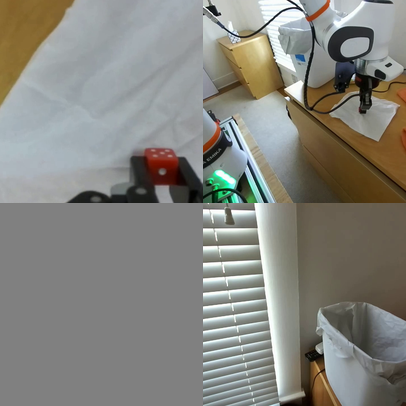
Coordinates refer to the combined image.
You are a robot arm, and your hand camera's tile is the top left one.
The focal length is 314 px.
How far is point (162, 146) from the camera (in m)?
0.18
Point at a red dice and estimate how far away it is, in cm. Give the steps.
Location: (161, 166)
Opposite edges: (147, 166), (178, 166)
Apparent span = 178 - 147 = 31 px
Physical span ≈ 1.5 cm
Distance = focal length * physical span / apparent span = 314 * 1.5 / 31 = 15.2 cm
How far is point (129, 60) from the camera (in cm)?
16.3
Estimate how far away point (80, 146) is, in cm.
17.6
